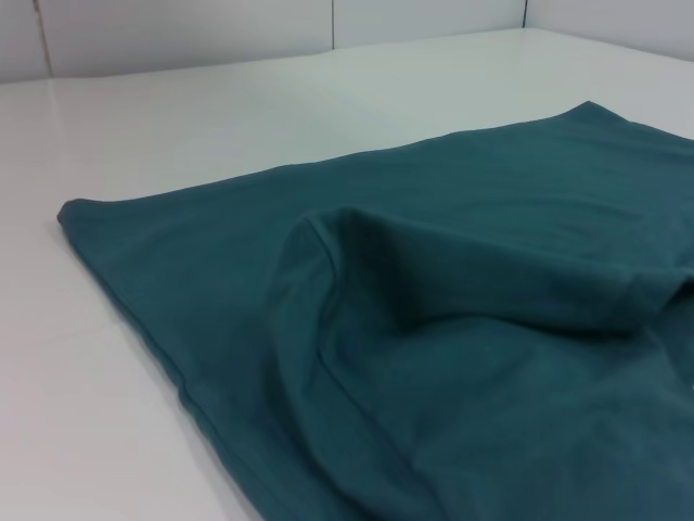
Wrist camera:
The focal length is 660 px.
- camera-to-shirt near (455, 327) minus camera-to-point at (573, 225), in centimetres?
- approx. -11.4 centimetres
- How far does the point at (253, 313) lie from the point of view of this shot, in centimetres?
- approx. 35.4 centimetres
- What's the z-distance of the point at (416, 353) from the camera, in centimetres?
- approx. 32.2 centimetres
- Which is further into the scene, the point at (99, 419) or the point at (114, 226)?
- the point at (114, 226)
